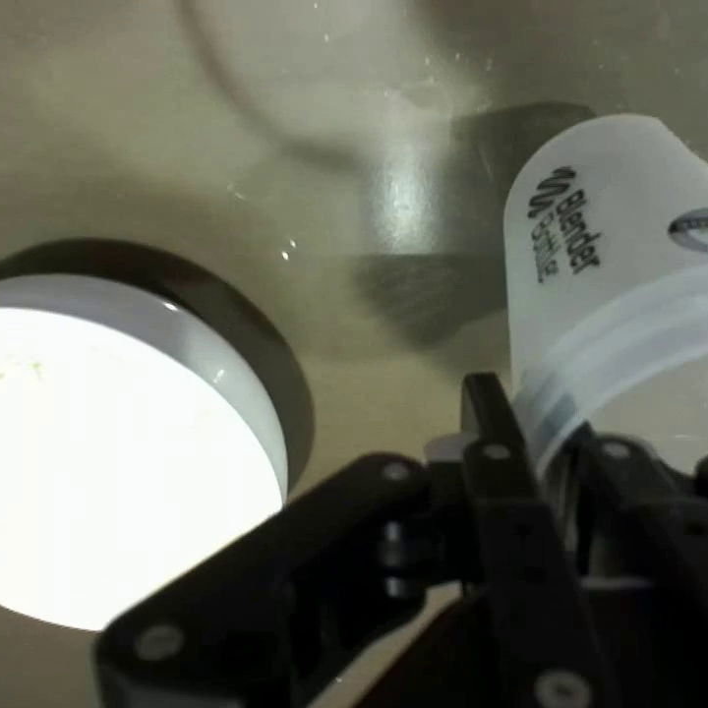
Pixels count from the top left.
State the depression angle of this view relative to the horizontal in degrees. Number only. 57
